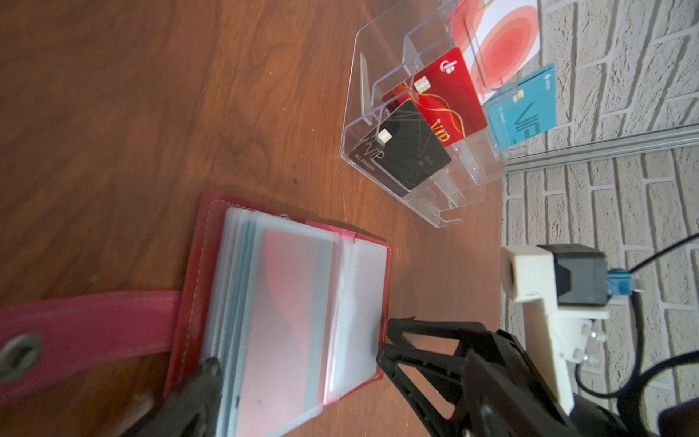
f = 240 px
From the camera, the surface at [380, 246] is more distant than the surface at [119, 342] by 11 centimeters.
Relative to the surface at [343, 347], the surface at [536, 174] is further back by 58 centimeters.
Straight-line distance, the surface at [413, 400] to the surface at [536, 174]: 82 centimeters.
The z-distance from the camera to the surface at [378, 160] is 19 centimeters.
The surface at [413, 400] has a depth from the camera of 17 centimeters.
